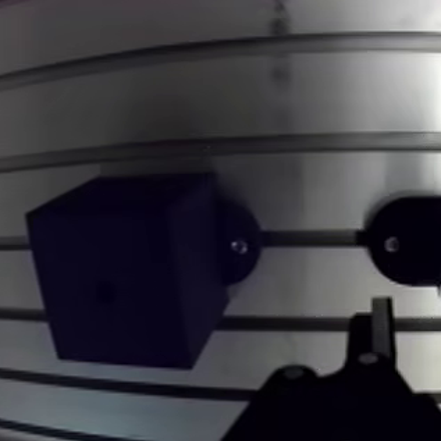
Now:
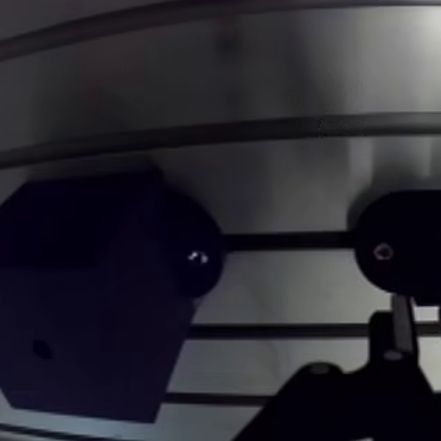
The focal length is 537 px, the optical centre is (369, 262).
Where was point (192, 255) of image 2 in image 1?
[234, 243]
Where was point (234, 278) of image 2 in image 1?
[266, 272]
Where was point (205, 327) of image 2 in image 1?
[235, 319]
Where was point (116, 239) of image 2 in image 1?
[184, 204]
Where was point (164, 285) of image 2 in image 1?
[210, 264]
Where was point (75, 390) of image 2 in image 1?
[126, 336]
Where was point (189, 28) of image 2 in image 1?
[251, 60]
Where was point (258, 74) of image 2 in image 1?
[301, 98]
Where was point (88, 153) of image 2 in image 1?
[154, 156]
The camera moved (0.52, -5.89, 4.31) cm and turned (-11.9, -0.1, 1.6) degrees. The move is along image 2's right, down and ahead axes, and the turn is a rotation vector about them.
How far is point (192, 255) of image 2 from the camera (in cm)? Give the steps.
In image 1: (234, 243)
Lens distortion: too large to triangulate
Depth ≈ 21.6 cm
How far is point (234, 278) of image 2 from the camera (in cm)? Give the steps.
In image 1: (266, 272)
Lens distortion: small
Corrected for the turn = (266, 272) rotated by (11.9, 0.1, -1.6) degrees = (264, 162)
Parallax in y = 162 - 278 = -116 px
Pixels from centre = 162 - 262 = -100 px
Depth = (focal length × move down - pixels from centre × move ahead) / parallax = (537 × (-5.89) - (-100) × 4.31) / (-116) = (-3162.93 - (-431)) / (-116) = -2731.93 / (-116) = 23.6 cm
